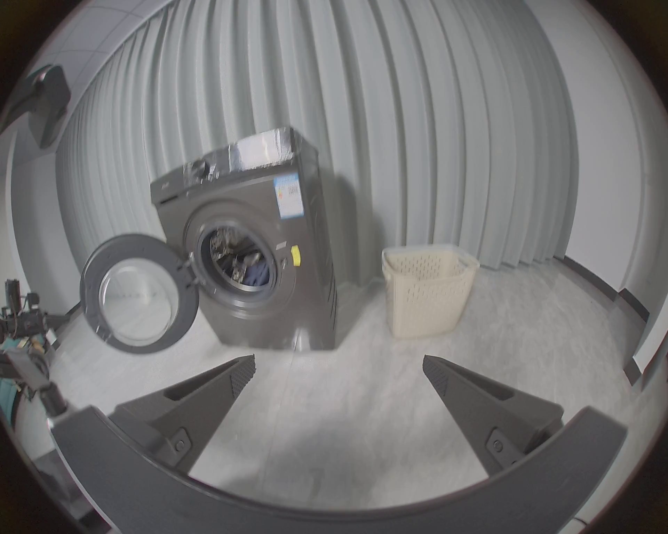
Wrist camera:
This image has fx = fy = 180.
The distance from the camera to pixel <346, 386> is 601 millimeters.
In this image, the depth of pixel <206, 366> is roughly 694 millimeters.
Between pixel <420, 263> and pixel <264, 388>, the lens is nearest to pixel <264, 388>.
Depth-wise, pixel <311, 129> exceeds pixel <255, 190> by 334 millimeters.
